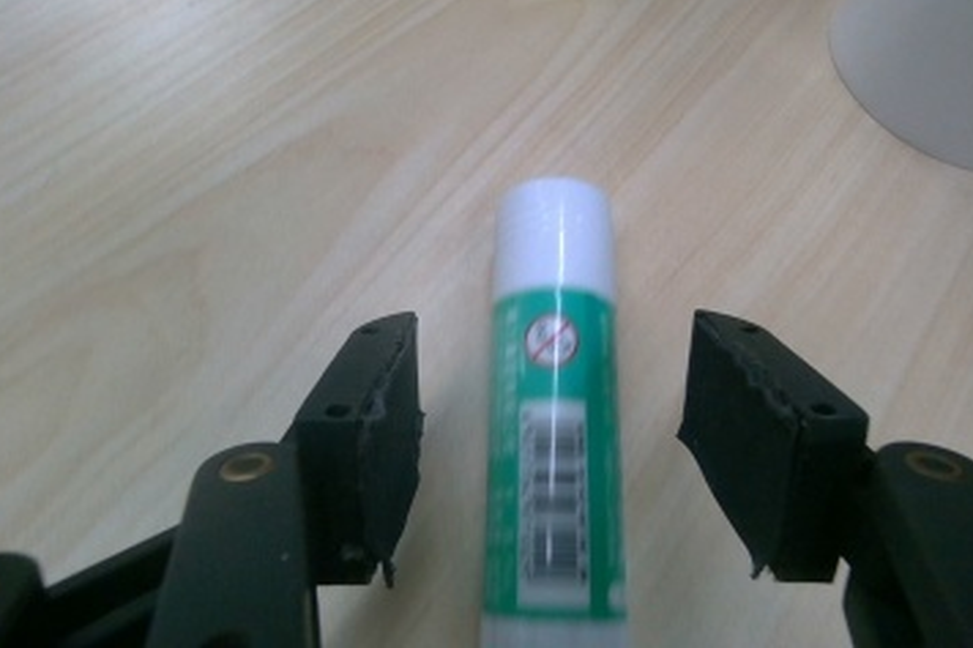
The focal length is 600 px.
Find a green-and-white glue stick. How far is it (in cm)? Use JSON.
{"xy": [556, 570], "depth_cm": 9.9}
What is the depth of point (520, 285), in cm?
12.1
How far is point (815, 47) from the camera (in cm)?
18.4
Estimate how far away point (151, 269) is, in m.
0.134
